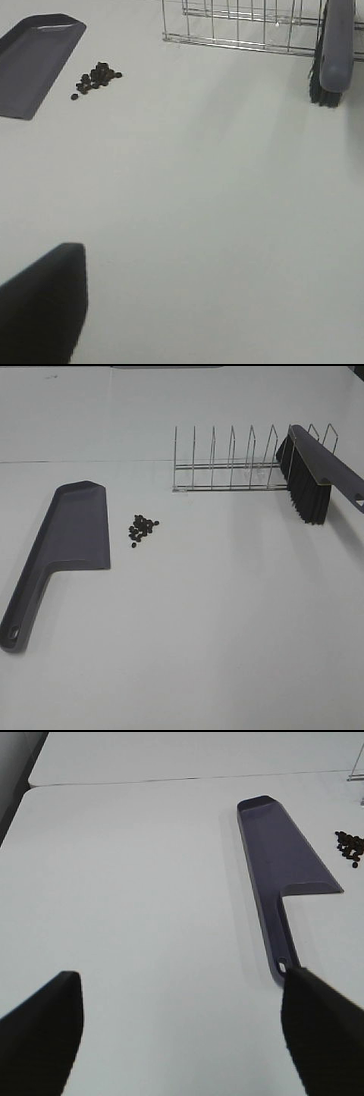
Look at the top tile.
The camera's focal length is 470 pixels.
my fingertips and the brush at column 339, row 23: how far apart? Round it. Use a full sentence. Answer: From the end effector fingertips to the brush at column 339, row 23 it is 40 cm.
